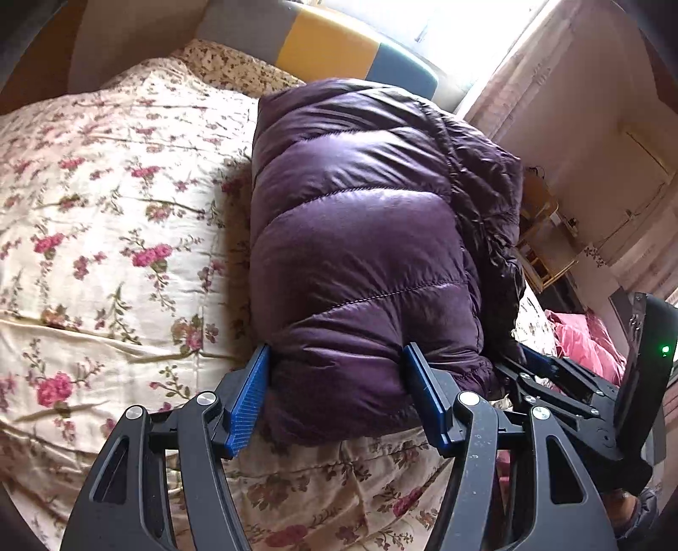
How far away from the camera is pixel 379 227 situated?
117mm

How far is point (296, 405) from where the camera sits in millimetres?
103

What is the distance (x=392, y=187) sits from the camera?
0.133 meters

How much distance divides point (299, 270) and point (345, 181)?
5.4 centimetres

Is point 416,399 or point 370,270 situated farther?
point 370,270

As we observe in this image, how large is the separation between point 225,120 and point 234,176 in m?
0.173

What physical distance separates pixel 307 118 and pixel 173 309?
0.533 feet

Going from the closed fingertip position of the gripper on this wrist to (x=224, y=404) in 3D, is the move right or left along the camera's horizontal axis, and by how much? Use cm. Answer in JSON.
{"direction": "left", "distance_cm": 3.8}

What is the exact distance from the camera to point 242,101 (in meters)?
0.544

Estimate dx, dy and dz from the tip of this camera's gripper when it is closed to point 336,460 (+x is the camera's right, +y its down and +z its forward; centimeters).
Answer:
(-0.1, 7.4, 0.6)

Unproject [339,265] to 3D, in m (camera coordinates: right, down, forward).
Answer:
(0.000, -0.008, 0.112)

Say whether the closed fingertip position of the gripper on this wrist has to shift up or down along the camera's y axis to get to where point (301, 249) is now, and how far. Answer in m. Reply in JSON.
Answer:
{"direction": "up", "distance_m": 0.050}

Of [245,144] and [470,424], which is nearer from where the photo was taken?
[470,424]

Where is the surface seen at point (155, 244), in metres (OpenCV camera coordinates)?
(-0.139, -0.030, 0.162)

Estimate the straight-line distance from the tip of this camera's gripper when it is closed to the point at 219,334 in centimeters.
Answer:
7.8

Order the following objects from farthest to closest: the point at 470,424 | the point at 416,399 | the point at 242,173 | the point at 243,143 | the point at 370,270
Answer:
the point at 243,143
the point at 242,173
the point at 370,270
the point at 416,399
the point at 470,424

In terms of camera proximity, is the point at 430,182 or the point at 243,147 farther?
the point at 243,147

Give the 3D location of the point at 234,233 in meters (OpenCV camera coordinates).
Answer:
(-0.090, -0.044, 0.211)

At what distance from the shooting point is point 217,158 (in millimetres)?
262

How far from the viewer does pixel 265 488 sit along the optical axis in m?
0.108

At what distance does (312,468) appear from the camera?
0.417 feet

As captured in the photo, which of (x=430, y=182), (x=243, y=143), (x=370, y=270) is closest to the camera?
(x=370, y=270)

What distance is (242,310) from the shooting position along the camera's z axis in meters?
0.170

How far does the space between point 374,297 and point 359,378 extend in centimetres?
3.5

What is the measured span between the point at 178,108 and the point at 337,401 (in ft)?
1.561

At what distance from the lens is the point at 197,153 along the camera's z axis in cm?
25.1

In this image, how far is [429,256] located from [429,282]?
0.013m
